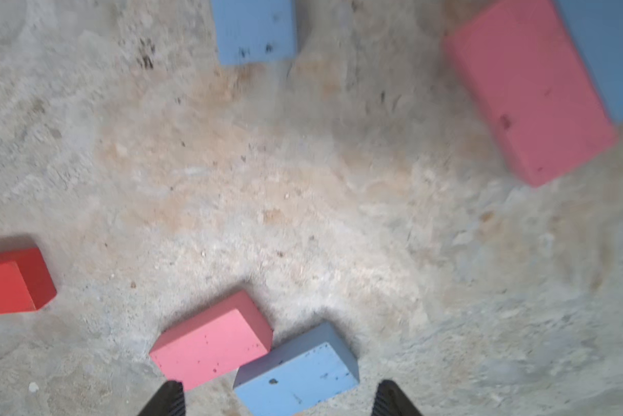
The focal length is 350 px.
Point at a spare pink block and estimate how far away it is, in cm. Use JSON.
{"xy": [212, 340], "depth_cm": 17.6}
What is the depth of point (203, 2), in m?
0.139
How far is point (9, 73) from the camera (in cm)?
16.4
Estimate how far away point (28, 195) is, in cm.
18.4
